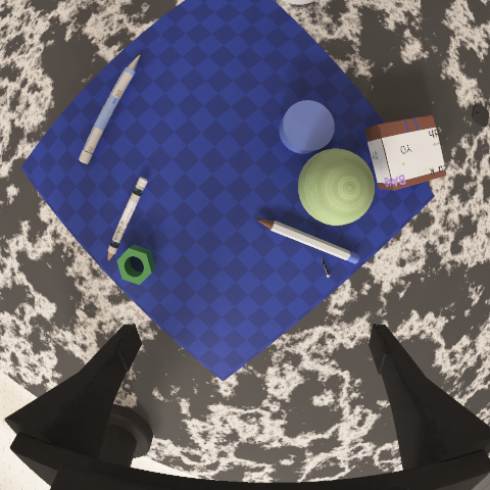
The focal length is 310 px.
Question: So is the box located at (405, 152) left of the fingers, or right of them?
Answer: right

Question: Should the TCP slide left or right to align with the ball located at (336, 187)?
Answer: right

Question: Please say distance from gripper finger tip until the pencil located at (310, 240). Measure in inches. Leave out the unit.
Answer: 8

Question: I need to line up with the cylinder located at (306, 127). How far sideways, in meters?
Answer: right: 0.03

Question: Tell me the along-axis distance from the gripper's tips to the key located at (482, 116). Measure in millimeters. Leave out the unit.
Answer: 254

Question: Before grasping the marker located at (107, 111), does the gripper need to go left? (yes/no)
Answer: Yes

